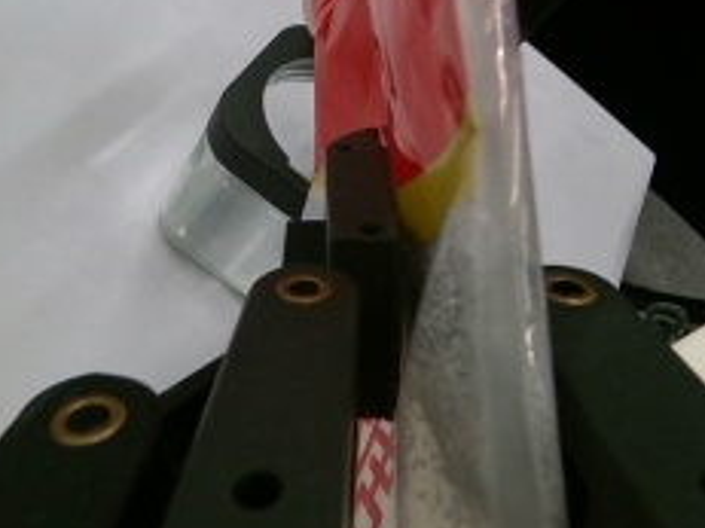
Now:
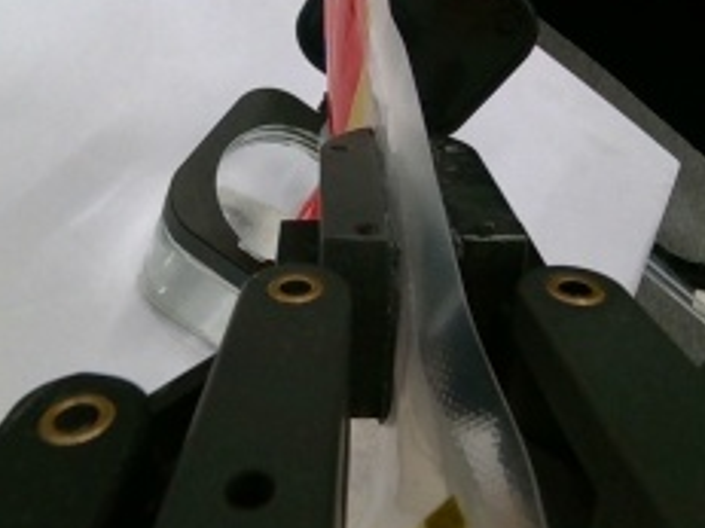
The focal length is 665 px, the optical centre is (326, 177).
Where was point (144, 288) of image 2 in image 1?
[165, 230]
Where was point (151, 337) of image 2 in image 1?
[171, 280]
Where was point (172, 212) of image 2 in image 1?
[221, 130]
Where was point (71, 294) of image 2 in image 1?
[91, 232]
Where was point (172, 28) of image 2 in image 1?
out of view
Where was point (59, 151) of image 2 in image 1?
[76, 93]
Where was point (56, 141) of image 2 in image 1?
[73, 84]
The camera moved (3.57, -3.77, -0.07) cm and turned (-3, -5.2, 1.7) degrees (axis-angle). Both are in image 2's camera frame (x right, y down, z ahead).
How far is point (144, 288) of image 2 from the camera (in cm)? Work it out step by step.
Same point in image 1: (165, 230)
Lens distortion: small
Without the rotation = (165, 230) rotated by (3, 5.2, -1.7) degrees = (229, 198)
Disparity in y = 198 - 288 = -90 px
Pixels from centre = 198 - 177 = 21 px
Depth = (focal length · move down - pixels from centre · move ahead) / disparity = (665 · (-3.77) - 21 · (-0.07)) / (-90) = (-2507.05 - (-1.47)) / (-90) = -2505.58 / (-90) = 27.8 cm
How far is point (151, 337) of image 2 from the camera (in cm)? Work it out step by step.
Same point in image 1: (171, 280)
Lens distortion: small
Without the rotation = (171, 280) rotated by (3, 5.2, -1.7) degrees = (237, 247)
Disparity in y = 247 - 337 = -90 px
Pixels from centre = 247 - 177 = 70 px
Depth = (focal length · move down - pixels from centre · move ahead) / disparity = (665 · (-3.77) - 70 · (-0.07)) / (-90) = (-2507.05 - (-4.9)) / (-90) = -2502.15 / (-90) = 27.8 cm
